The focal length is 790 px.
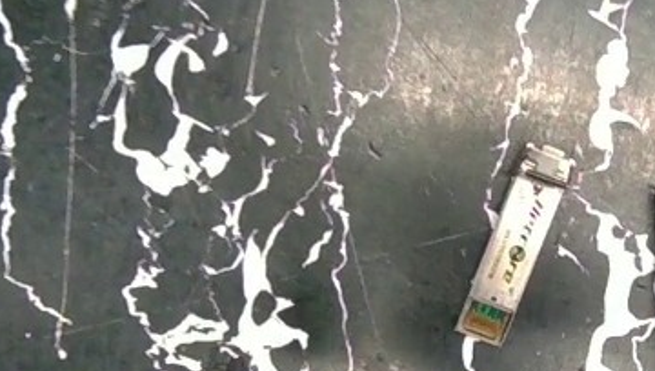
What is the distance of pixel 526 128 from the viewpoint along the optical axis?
0.210 meters

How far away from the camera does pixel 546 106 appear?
209mm

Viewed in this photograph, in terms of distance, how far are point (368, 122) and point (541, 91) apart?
0.047 meters

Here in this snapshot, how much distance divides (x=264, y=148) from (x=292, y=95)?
0.052ft

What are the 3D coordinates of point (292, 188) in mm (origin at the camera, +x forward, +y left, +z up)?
(223, 9, -1)

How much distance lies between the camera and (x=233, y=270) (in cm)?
22.7

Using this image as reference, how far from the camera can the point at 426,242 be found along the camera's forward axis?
0.711ft

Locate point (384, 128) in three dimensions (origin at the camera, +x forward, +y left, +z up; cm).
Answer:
(21.7, -1.6, 1.5)

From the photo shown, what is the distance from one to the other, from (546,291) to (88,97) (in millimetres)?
133

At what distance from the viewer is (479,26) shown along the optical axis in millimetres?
212

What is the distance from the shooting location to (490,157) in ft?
0.698

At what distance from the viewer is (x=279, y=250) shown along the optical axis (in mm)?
224

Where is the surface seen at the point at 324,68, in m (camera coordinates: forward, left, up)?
(0.220, -0.001, 0.031)

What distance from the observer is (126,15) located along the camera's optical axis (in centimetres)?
22.8

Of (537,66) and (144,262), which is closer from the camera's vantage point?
(537,66)

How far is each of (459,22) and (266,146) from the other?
6.1 cm

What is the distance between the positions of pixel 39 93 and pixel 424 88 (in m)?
0.102

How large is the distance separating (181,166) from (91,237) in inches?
1.25

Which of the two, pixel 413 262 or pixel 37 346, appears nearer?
pixel 413 262

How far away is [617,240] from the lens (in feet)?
0.679
